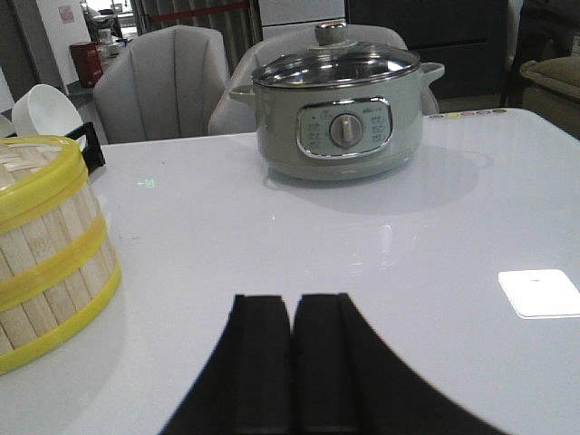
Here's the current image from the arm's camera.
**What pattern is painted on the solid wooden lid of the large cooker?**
The cooker's lid isn't solid wood; it is see-through with a rim and a knob on top.

**The spot at pixel (x=227, y=209) closer than 30 cm to the lens?**
No.

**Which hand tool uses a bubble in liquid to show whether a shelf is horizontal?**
A spirit level

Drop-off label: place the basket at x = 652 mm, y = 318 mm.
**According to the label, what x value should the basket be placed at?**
The basket should be placed at x = 652 mm.

**For the log: distance between the spot at pixel (x=254, y=174) and the grey pot at (x=338, y=113) in cm? Tell me briefly.**
Around 19.1 cm.

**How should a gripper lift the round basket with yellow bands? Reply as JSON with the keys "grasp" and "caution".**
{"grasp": "hold it firmly by opposite sides and keep it level", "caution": "avoid squeezing hard or tipping out what is inside"}

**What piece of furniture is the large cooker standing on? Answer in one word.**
Table

